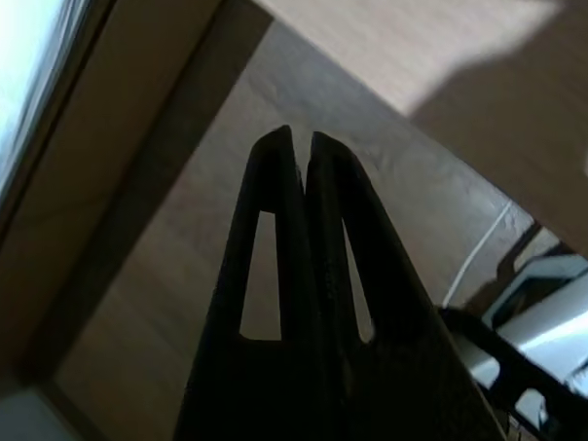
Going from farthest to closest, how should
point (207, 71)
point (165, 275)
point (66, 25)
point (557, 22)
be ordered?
point (165, 275), point (207, 71), point (66, 25), point (557, 22)

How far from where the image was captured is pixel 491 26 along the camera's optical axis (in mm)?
363

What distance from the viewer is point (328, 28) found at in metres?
0.366

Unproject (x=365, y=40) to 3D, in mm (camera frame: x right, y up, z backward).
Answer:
(41, 106, -368)

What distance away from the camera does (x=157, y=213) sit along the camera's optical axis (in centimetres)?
128.8

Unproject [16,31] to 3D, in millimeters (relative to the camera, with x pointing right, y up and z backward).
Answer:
(-345, 234, -745)

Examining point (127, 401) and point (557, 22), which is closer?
point (557, 22)

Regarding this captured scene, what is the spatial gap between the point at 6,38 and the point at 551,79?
657 millimetres

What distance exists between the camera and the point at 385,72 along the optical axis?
37.3 centimetres

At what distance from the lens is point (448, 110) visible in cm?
37.6

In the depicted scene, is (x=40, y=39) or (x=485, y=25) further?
(x=40, y=39)

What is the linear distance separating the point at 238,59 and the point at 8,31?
1.548 ft

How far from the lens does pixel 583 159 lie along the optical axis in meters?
0.361

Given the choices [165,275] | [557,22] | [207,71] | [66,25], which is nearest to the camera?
[557,22]

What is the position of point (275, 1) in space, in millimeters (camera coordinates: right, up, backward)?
(-11, 130, -367)

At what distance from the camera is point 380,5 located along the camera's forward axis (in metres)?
0.364

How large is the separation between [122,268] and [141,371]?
0.750 ft

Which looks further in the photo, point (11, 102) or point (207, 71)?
point (207, 71)

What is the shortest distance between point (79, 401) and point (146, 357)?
21.6 centimetres

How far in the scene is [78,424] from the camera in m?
1.412

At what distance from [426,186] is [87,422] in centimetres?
91.6

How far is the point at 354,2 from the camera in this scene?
1.196 ft

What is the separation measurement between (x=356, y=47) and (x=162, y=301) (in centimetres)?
104.9
